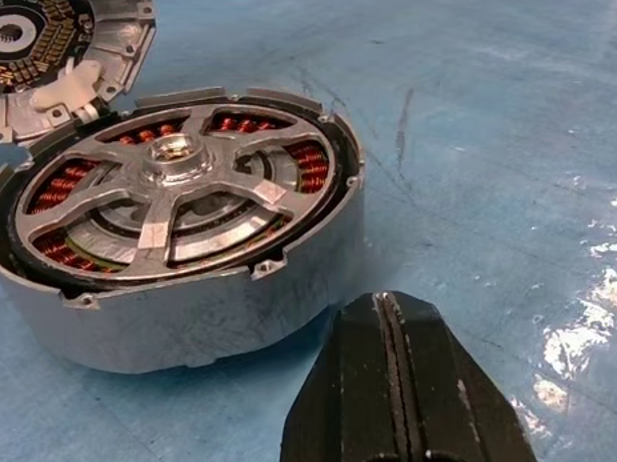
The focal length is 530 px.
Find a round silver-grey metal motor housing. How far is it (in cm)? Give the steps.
Pixel: (195, 229)
Endpoints: (0, 281), (363, 179)
Size in pixels = sqrt((363 - 0)^2 + (281 - 179)^2) = 377 px
Real size: about 8.3 cm
Depth = focal length * real size / size in pixels = 530 * 8.3 / 377 = 11.7 cm
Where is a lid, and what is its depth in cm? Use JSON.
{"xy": [32, 21], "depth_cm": 16.8}
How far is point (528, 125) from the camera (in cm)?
20.6
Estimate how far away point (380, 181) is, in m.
0.18
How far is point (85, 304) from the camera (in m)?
0.10
